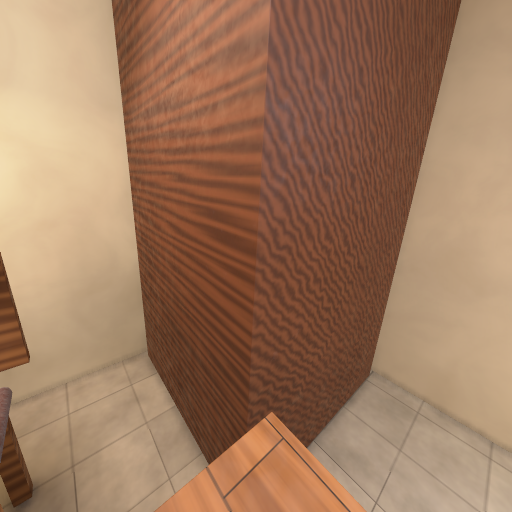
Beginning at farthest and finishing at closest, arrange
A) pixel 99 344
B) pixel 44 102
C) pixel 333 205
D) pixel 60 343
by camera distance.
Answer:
1. pixel 99 344
2. pixel 60 343
3. pixel 44 102
4. pixel 333 205

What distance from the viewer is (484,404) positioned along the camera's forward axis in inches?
45.32

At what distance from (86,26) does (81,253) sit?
1.090 m

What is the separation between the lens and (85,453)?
39.70 inches

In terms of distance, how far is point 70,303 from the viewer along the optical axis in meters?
1.265

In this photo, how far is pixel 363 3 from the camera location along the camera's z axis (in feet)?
1.821

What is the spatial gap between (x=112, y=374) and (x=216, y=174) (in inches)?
59.73

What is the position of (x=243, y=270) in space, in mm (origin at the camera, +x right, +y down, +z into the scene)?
(-32, 37, 576)

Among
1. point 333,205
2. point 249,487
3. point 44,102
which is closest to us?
point 249,487

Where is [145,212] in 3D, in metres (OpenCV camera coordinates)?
(-0.562, -0.221, 1.135)

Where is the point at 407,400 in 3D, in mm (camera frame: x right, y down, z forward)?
(924, 881, 1360)

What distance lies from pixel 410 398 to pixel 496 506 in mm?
489

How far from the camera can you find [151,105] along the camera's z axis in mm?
868

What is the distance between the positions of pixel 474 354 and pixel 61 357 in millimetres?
2268

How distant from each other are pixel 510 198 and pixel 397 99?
0.709 m

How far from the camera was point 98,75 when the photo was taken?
1.108 metres

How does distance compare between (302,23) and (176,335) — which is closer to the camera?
(302,23)

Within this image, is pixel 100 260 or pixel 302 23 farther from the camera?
pixel 100 260

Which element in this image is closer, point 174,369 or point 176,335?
point 176,335

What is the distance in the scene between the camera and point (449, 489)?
3.126 ft

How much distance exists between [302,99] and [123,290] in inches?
57.22

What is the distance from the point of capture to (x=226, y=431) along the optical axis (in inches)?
31.51

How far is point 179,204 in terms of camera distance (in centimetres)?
81.1
